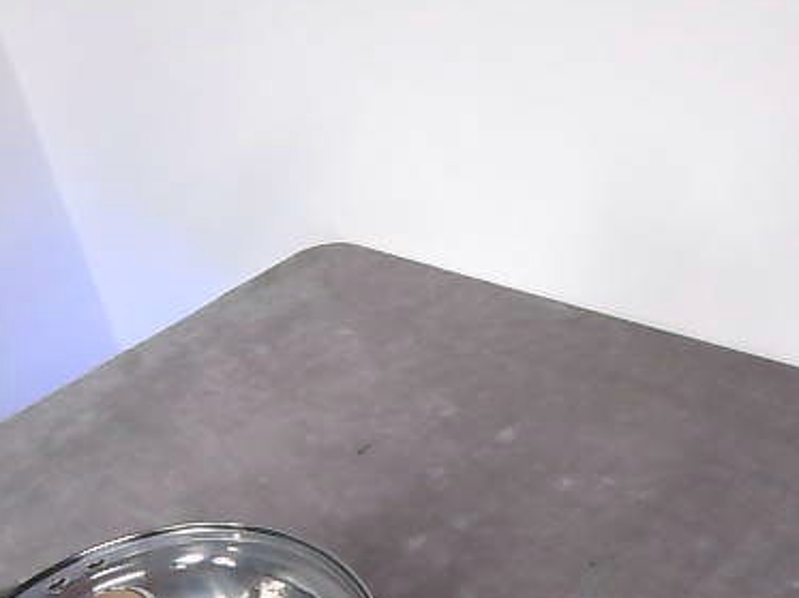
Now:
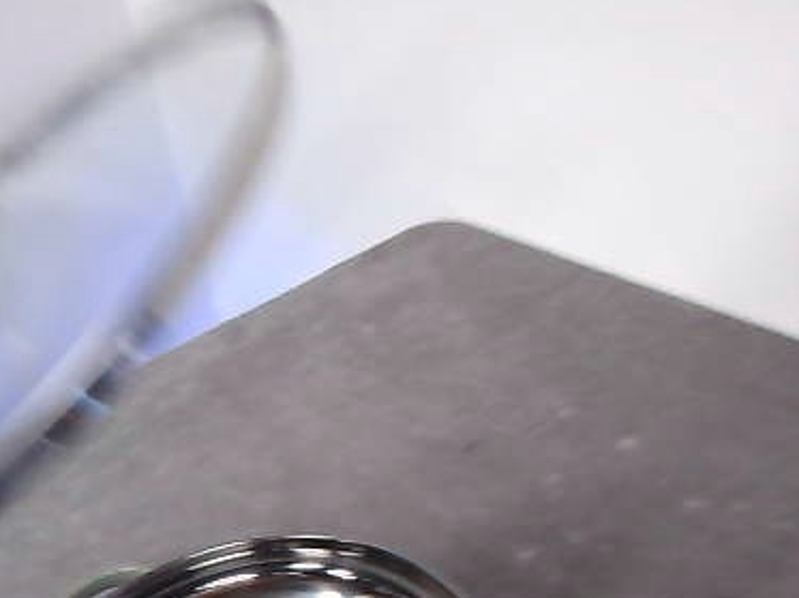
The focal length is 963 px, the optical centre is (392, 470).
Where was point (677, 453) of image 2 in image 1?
[551, 439]
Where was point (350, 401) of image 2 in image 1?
[245, 417]
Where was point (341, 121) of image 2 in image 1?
[225, 156]
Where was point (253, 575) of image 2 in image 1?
[149, 570]
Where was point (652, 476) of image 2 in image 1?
[528, 462]
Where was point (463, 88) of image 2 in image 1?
[335, 118]
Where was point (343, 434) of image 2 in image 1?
[240, 447]
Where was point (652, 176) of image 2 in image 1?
[512, 189]
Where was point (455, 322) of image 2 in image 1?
[343, 337]
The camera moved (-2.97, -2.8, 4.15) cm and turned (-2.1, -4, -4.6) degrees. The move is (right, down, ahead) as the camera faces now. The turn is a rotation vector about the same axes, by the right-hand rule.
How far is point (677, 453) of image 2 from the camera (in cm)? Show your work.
Same point in image 1: (551, 439)
Lens distortion: small
Corrected for the turn = (551, 439) rotated by (2.1, 4, 4.6) degrees = (625, 419)
Parallax in x = 625 - 677 = -52 px
Pixels from centre = 625 - 392 = 233 px
Depth = (focal length * move right - pixels from centre * move ahead) / parallax = (963 * (-2.97) - 233 * 4.15) / (-52) = (-2860.11 - 966.95) / (-52) = -3827.06 / (-52) = 73.6 cm
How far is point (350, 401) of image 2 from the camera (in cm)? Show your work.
Same point in image 1: (245, 417)
Lens distortion: small
Corrected for the turn = (245, 417) rotated by (2.1, 4, 4.6) degrees = (319, 373)
Parallax in x = 319 - 350 = -31 px
Pixels from centre = 319 - 392 = -73 px
Depth = (focal length * move right - pixels from centre * move ahead) / parallax = (963 * (-2.97) - (-73) * 4.15) / (-31) = (-2860.11 - (-302.95)) / (-31) = -2557.16 / (-31) = 82.5 cm
